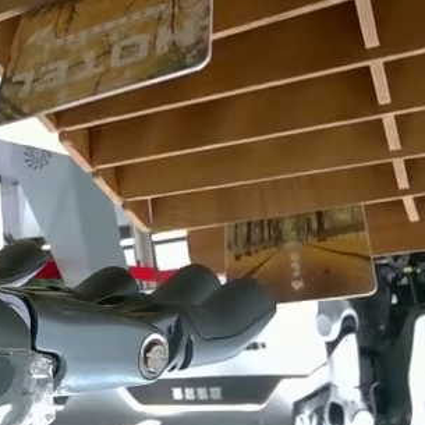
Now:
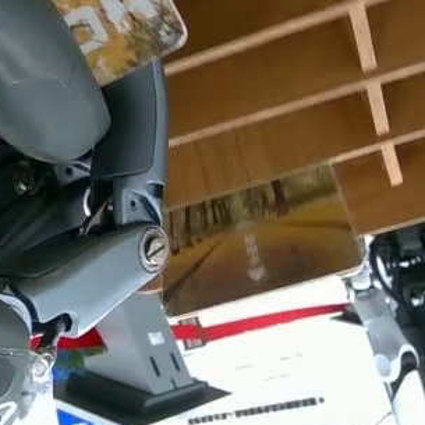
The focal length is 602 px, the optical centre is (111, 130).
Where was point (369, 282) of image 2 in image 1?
hidden
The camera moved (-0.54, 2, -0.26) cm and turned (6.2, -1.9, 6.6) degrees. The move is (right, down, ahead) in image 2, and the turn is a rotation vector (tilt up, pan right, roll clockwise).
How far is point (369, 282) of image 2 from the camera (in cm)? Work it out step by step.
Same point in image 1: hidden, so can't triangulate
Estimated depth ~ 190.9 cm
